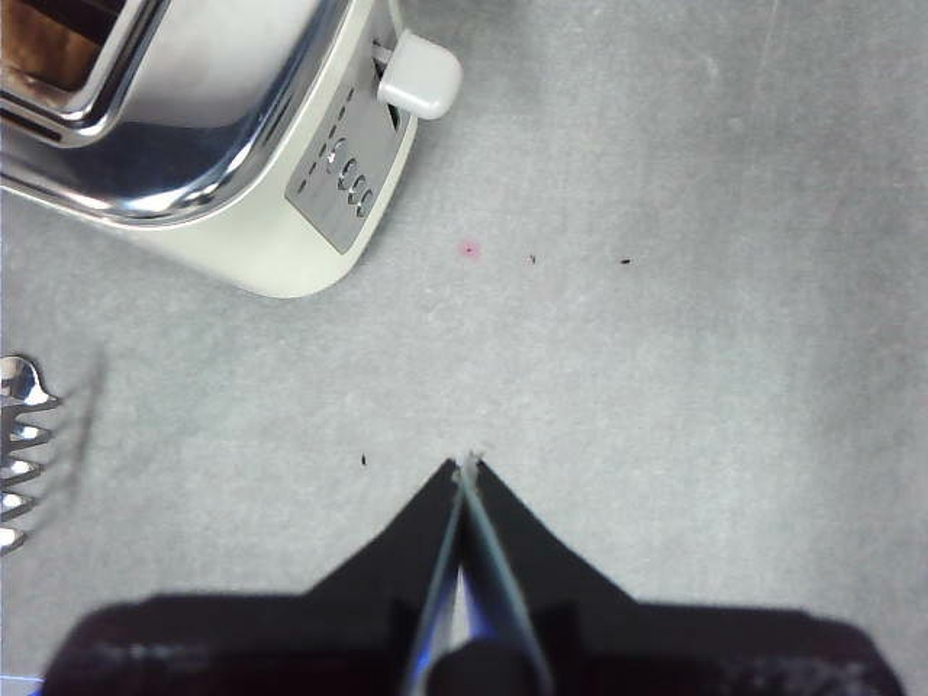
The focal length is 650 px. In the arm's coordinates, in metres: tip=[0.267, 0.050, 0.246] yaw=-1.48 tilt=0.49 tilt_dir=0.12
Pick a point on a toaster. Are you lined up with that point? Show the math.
Toaster: at (229, 134)
Going straight down, the gripper lands at: (479, 441)
Offset right in the picture ~ -0.071 m
Offset up in the picture ~ 0.091 m
Picture right, in the arm's axes = (cos(yaw), sin(yaw)) = (cos(-1.48), sin(-1.48)) = (0.091, -0.996)
Picture up, in the arm's axes = (-sin(yaw), cos(yaw)) = (0.996, 0.091)
Move = offset right * picture right + offset up * picture up = -0.071 * (0.091, -0.996) + 0.091 * (0.996, 0.091) = (0.084, 0.079) m
Target = tip + move = (0.267, 0.050) + (0.084, 0.079) = (0.351, 0.129) m
Distance to move = sqrt(0.084**2 + 0.079**2) = 0.115 m
Lined up (within 0.02 m)? 0.115 >= 0.02, so no
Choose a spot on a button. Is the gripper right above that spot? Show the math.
Button: at (358, 184)
Going straight down, the gripper lands at: (479, 441)
Offset right in the picture ~ -0.053 m
Offset up in the picture ~ 0.112 m
Picture right, in the arm's axes = (cos(yaw), sin(yaw)) = (cos(-1.48), sin(-1.48)) = (0.091, -0.996)
Picture up, in the arm's axes = (-sin(yaw), cos(yaw)) = (0.996, 0.091)
Move = offset right * picture right + offset up * picture up = -0.053 * (0.091, -0.996) + 0.112 * (0.996, 0.091) = (0.107, 0.063) m
Target = tip + move = (0.267, 0.050) + (0.107, 0.063) = (0.374, 0.113) m
Distance to move = sqrt(0.107**2 + 0.063**2) = 0.124 m
Lined up (within 0.02 m)? 0.124 >= 0.02, so no
